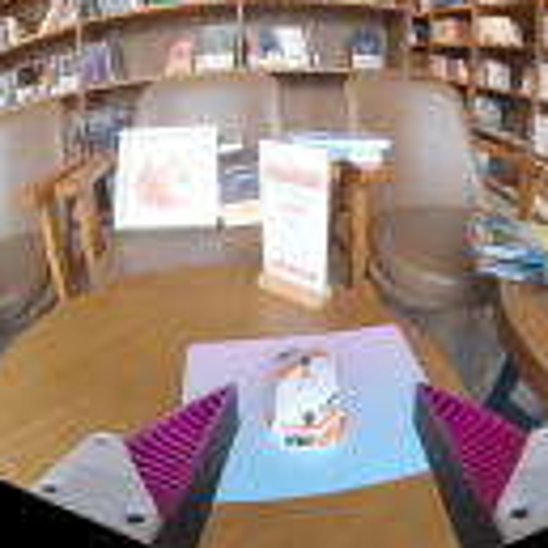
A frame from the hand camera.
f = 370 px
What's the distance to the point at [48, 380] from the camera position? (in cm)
38.1 centimeters
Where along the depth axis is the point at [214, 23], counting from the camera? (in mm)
1677 millimeters
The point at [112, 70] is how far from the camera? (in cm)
157.7 centimeters
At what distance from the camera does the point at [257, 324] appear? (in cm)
47.1 centimeters
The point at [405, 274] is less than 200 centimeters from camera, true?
Yes
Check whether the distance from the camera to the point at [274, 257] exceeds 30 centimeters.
Yes
